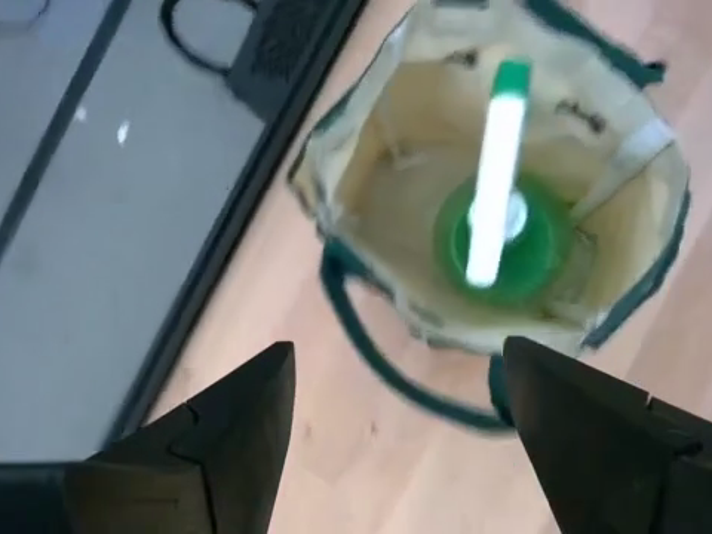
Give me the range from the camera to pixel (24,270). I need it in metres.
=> 1.47 metres
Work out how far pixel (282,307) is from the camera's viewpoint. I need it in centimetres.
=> 39 centimetres
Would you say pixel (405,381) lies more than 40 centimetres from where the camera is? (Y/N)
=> N
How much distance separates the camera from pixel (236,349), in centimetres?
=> 39 centimetres
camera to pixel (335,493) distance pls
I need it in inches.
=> 14 inches
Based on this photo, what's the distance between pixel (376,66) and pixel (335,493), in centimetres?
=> 30 centimetres
